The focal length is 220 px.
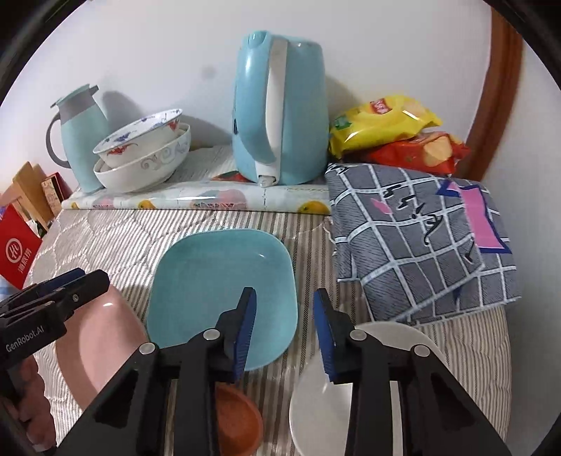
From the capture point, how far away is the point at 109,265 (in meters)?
0.23

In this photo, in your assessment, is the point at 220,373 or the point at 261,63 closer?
the point at 220,373

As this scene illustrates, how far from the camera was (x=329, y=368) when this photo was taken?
71 millimetres

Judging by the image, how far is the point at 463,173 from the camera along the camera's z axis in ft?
1.20

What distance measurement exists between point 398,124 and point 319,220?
18.7cm

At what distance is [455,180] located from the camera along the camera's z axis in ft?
0.72

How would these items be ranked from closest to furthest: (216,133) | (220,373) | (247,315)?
(220,373), (247,315), (216,133)

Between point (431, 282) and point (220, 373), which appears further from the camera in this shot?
point (431, 282)

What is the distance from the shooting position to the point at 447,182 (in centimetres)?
20.2

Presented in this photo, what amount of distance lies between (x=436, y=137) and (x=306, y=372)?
0.31 metres

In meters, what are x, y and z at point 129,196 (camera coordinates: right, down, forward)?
(-0.256, -0.070, 0.283)

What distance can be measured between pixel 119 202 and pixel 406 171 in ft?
1.39

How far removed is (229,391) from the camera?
13.2cm

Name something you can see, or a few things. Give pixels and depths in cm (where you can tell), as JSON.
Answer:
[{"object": "striped quilt", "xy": [115, 242], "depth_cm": 25.4}, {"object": "teal plate", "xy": [224, 284], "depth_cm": 21.1}, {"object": "small brown bowl", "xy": [235, 417], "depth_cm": 13.1}, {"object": "pink plate", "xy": [101, 343]}, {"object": "white plate", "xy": [325, 410], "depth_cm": 11.8}]

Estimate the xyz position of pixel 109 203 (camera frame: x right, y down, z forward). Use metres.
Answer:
(-0.306, -0.063, 0.282)

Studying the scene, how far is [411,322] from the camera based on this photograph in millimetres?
178

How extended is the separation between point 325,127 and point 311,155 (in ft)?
0.15

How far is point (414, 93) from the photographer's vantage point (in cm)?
28.4
